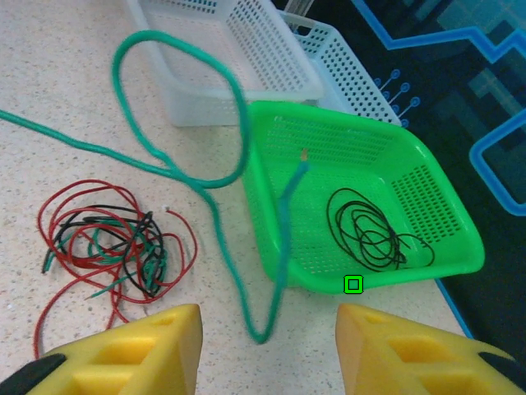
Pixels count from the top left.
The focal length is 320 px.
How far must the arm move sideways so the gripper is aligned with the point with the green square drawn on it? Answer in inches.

Right: 3.6 in

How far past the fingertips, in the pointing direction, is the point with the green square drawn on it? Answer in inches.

About 7.6 in

